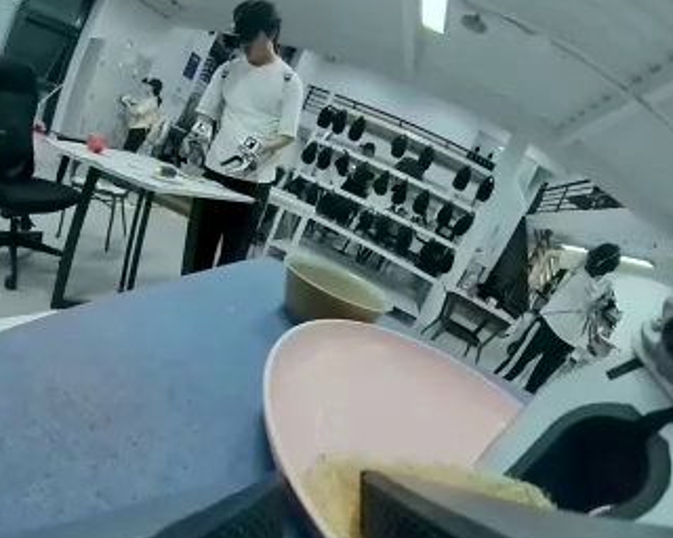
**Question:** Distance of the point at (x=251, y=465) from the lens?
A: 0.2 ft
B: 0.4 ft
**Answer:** B: 0.4 ft

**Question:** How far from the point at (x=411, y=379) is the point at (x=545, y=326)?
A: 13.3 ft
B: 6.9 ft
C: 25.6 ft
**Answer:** B: 6.9 ft

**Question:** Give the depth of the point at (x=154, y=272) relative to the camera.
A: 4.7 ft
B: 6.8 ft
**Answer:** B: 6.8 ft

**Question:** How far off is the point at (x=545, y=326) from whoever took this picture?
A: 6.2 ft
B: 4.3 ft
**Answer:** A: 6.2 ft

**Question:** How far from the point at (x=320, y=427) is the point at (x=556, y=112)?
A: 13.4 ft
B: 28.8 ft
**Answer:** A: 13.4 ft

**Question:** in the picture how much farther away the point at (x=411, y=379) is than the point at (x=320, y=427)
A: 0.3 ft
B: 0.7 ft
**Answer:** A: 0.3 ft

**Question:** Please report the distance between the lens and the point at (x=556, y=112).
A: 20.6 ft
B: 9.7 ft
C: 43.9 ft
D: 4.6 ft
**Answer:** B: 9.7 ft

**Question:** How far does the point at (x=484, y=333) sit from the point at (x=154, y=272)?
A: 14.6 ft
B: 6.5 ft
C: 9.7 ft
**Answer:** C: 9.7 ft

